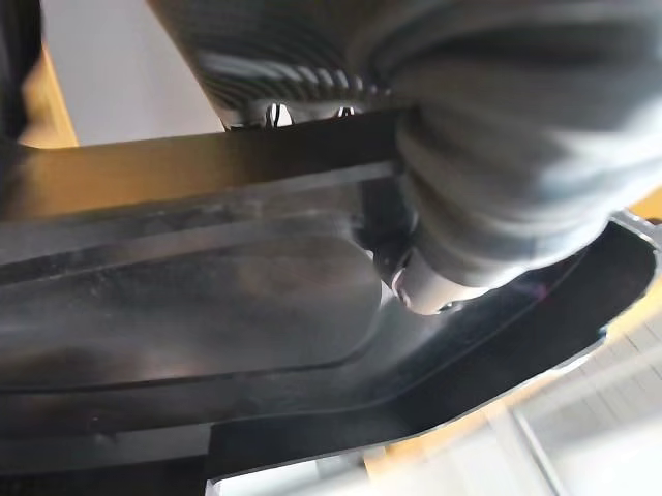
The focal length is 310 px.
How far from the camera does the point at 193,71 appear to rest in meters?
0.070

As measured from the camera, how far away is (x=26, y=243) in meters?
0.060

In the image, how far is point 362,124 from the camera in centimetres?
7.0

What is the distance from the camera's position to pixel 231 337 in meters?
0.117

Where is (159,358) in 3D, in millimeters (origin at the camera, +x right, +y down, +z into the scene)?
(-68, 38, 118)

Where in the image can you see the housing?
(208, 331)

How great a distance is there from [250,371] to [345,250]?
7.0 centimetres

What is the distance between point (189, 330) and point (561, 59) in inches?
4.74

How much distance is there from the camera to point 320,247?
0.096m

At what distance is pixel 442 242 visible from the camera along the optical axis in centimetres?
6.3

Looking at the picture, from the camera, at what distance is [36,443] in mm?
126

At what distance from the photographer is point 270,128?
2.89 inches

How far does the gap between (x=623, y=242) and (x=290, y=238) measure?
10.3 centimetres

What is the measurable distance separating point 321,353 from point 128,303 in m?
0.071

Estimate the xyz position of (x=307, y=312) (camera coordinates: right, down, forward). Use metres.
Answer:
(-0.012, 0.020, 0.113)

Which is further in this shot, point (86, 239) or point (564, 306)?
point (564, 306)

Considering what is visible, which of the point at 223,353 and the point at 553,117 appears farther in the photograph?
the point at 223,353
